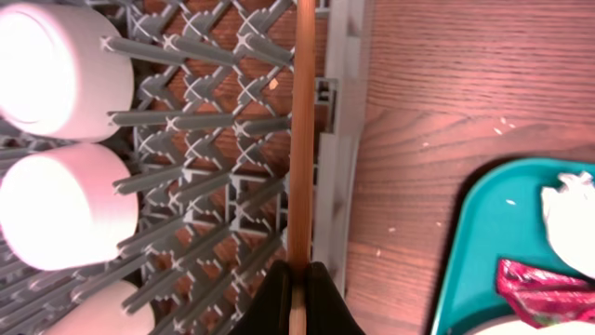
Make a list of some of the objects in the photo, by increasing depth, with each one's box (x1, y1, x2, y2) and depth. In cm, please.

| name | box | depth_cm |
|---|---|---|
| white plastic object | [541, 172, 595, 278] | 21.0 |
| white plastic object | [0, 3, 134, 141] | 21.4 |
| crimson plastic object | [496, 259, 595, 328] | 22.7 |
| teal plastic tray | [431, 158, 595, 335] | 23.9 |
| white plastic object | [0, 143, 139, 271] | 24.4 |
| gray plastic dish rack | [0, 0, 373, 335] | 29.3 |

